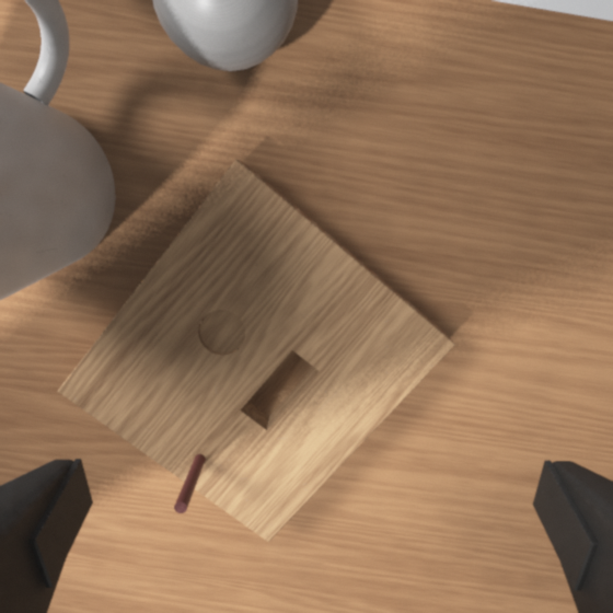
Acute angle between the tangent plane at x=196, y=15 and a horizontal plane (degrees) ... 37
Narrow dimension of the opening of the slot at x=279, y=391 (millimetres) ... 17
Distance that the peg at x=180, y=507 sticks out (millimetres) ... 39
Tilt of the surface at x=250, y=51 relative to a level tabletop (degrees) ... 70
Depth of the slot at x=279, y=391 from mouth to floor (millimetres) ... 15
